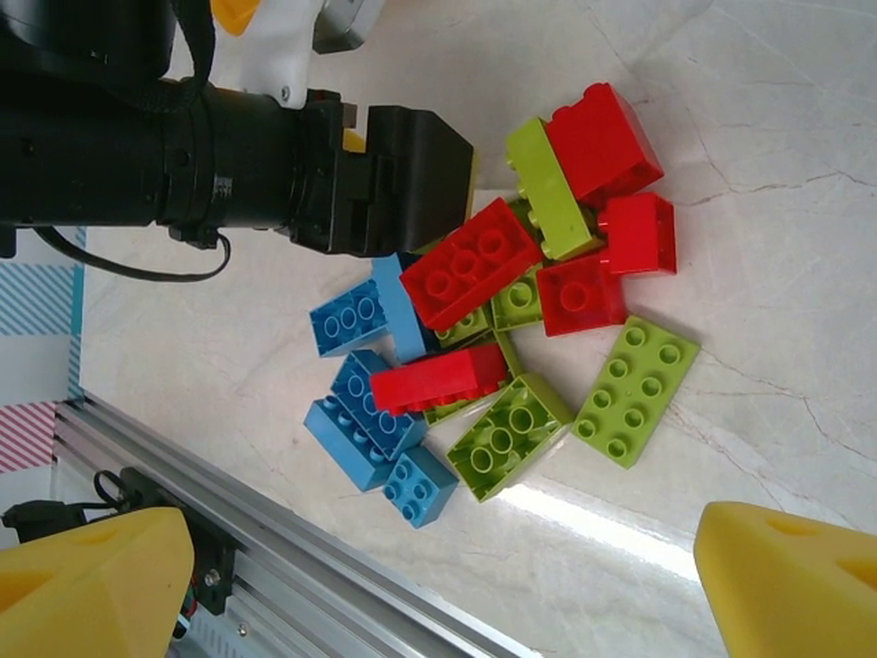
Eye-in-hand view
Do you agree or disagree: the gripper isn't to the left of the lime brick at (650, 359) in the wrist camera image.
Answer:
Disagree.
Suppose a hand presses on the camera-view right side of the lime brick at (650, 359) and shoves it sideways; will the lime brick at (650, 359) go toward the gripper or away from the gripper?
Answer:
Toward the gripper.
